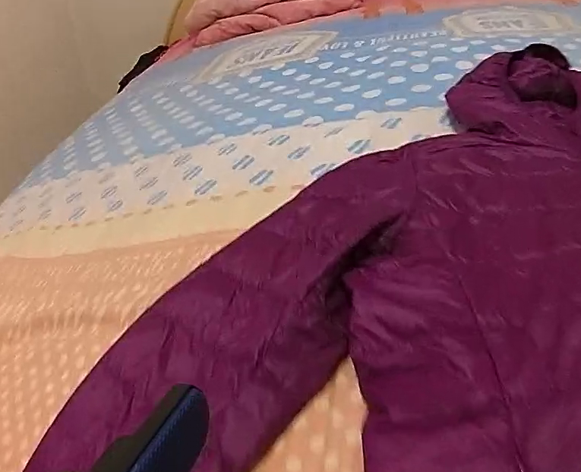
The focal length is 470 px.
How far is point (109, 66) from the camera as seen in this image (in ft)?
7.097

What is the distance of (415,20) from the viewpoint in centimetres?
105.7

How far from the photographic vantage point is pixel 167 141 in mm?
752

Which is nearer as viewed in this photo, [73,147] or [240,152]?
[240,152]

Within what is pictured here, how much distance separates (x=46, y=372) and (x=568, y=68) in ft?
2.321

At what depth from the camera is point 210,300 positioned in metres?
0.363

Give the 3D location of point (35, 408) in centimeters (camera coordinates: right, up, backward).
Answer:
(-22.9, -14.0, -34.1)

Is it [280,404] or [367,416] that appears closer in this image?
[367,416]

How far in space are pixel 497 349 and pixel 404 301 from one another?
68 millimetres

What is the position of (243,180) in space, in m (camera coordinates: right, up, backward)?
(-0.057, 0.065, -0.555)

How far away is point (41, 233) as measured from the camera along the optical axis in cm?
61.7

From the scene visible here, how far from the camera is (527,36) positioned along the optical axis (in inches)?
31.35

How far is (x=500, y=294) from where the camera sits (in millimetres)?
281

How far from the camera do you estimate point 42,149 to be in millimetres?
1874

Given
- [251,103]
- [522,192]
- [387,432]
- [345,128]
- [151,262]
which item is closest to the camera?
[387,432]

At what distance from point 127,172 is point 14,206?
269 mm

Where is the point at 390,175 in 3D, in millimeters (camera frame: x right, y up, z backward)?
(90, 55, -416)

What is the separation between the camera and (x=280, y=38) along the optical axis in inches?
47.05

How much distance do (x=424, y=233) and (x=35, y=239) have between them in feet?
1.786

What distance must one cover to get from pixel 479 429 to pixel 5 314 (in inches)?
19.93

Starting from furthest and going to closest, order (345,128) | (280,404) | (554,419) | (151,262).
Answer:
(345,128)
(151,262)
(280,404)
(554,419)

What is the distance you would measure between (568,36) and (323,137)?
601 mm

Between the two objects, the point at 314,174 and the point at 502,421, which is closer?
the point at 502,421
